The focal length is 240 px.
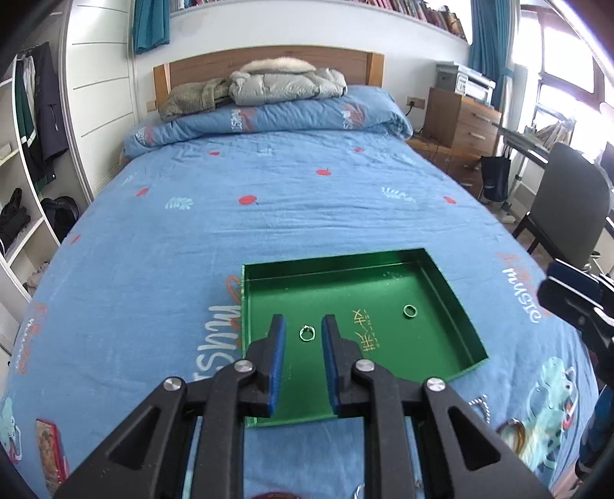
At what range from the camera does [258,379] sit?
74 millimetres

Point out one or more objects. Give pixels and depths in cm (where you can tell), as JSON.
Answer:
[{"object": "silver chain necklace", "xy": [482, 407]}, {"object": "gold bangle", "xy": [512, 434]}, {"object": "plain band", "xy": [410, 311]}, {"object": "red card", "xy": [51, 449]}, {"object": "chair", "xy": [568, 200]}, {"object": "shallow green tray", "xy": [453, 307], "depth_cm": 29.7}]

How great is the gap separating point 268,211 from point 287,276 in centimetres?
19.4

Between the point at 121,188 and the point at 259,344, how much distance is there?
2.892 ft

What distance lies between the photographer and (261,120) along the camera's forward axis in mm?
967

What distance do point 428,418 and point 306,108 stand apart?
1215 mm

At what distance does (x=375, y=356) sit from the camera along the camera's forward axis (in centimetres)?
26.5

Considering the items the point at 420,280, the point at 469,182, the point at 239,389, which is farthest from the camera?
the point at 469,182

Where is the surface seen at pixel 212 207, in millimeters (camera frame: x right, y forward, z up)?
(-211, 505, 119)

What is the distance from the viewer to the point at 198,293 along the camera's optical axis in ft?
1.079

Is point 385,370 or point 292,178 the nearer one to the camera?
point 385,370

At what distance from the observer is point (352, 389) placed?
0.071m

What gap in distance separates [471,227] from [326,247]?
40.5 centimetres

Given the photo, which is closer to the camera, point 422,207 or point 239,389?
point 239,389

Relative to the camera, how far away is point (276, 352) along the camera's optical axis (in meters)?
0.087

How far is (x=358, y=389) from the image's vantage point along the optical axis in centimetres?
7.1

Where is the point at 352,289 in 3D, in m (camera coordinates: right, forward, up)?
(0.072, 0.343, -0.045)

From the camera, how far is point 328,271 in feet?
1.192
